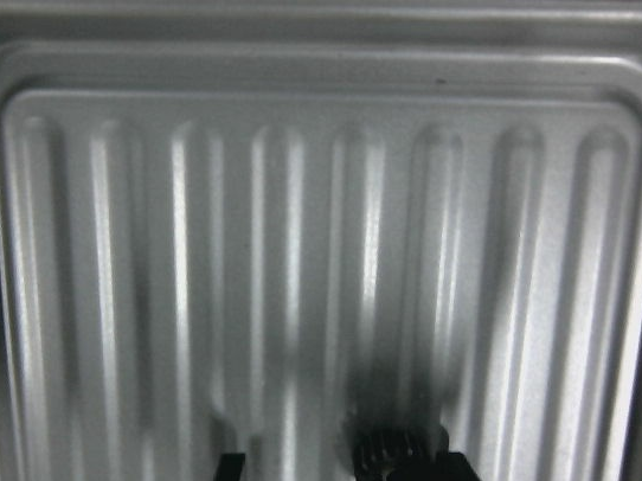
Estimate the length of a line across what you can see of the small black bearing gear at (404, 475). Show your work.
True size: about 2.0 cm
Opposite edges: (355, 475), (432, 475)
Size in the image = 432 - 355 = 77 px
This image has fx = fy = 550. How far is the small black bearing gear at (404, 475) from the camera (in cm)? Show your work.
Depth = focal length * true size / size in the image = 550 * 2.0 / 77 = 14.3 cm
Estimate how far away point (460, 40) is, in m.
0.13
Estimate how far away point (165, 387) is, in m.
0.15
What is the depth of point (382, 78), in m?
0.14
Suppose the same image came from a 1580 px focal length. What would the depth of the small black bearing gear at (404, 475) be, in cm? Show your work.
Depth = focal length * true size / size in the image = 1580 * 2.0 / 77 = 41.0 cm
